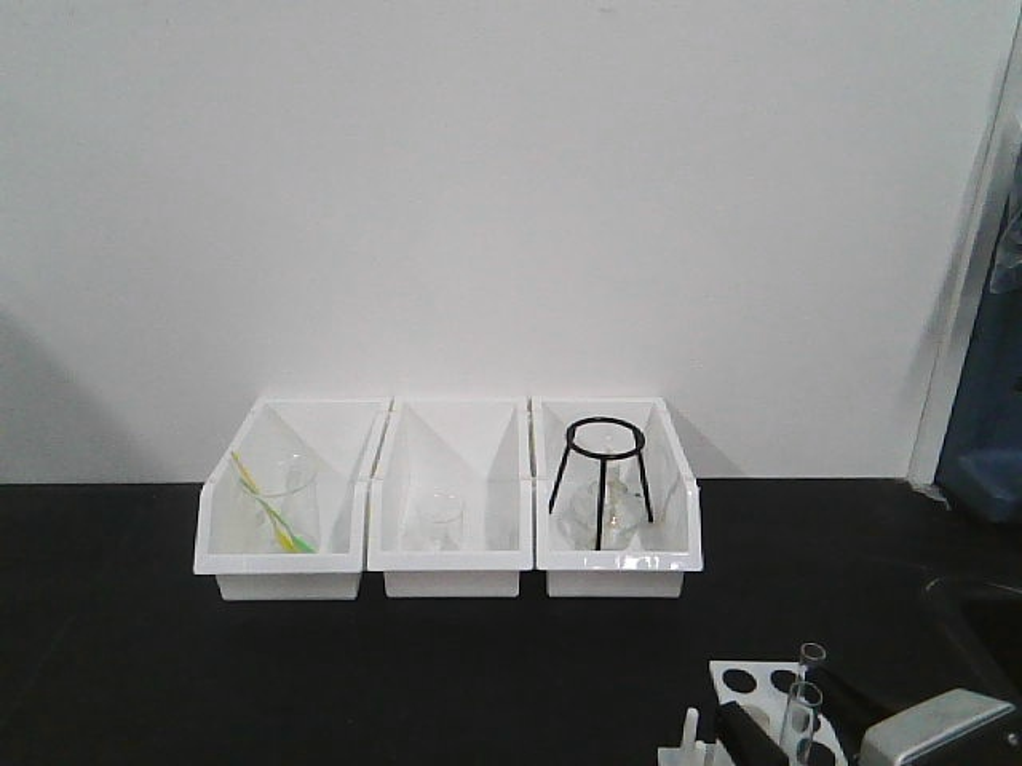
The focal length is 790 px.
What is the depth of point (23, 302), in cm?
85.9
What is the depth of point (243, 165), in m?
0.811
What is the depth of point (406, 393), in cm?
91.0
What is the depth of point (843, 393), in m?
0.922
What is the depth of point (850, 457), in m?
0.960
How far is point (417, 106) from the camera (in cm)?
78.3
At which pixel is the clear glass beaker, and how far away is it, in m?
(286, 479), 0.922 m
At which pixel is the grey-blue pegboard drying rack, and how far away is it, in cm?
(981, 465), 90.1 cm
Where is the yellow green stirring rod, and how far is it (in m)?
(289, 541), 0.832 m
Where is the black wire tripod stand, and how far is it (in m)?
(601, 457), 0.923 m
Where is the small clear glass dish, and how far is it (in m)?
(446, 498), 0.922 m
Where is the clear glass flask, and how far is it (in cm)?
(623, 497), 82.6 cm
